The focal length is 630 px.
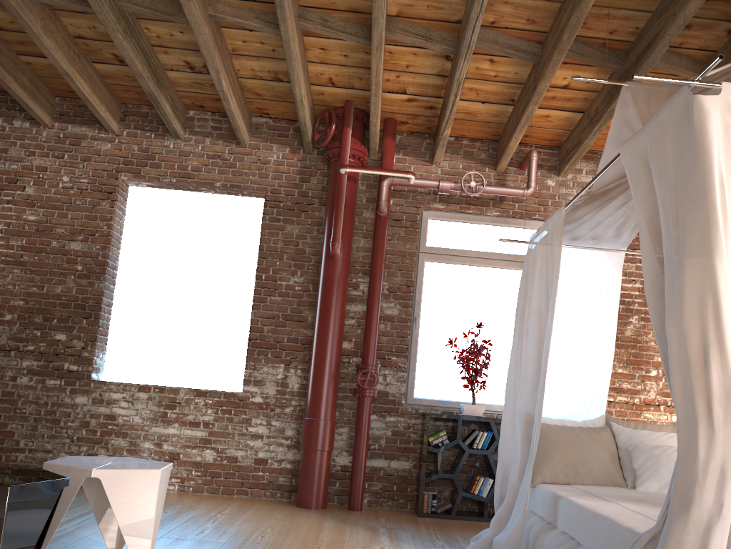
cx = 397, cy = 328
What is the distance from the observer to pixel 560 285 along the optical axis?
4.40 m

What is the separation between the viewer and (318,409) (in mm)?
5164

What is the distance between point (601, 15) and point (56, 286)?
15.8 ft

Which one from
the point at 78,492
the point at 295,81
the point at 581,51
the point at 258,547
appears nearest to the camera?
the point at 258,547

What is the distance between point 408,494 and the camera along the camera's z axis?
214 inches

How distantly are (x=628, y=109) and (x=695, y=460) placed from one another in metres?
2.07

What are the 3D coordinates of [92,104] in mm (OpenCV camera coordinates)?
(-2501, -1841, 5157)

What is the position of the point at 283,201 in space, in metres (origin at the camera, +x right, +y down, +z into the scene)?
(-1.02, -1.15, 5.67)

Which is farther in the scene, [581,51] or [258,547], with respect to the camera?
[581,51]

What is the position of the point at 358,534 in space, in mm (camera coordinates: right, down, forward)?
(-257, 1390, 4268)

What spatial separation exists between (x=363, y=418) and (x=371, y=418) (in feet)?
0.85

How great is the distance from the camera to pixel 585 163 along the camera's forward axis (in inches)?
230

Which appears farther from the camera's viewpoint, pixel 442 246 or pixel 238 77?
pixel 442 246

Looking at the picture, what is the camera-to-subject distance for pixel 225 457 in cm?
538

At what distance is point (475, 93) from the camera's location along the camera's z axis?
5057 millimetres

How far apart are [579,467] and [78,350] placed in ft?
13.8

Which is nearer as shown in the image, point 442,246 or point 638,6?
point 638,6

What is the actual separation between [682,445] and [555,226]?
72.5 inches

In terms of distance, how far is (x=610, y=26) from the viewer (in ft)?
13.6

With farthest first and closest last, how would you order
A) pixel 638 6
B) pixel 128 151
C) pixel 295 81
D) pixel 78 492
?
1. pixel 128 151
2. pixel 78 492
3. pixel 295 81
4. pixel 638 6

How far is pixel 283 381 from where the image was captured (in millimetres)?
5487

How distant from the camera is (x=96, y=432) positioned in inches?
211

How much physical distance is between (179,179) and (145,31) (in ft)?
4.39
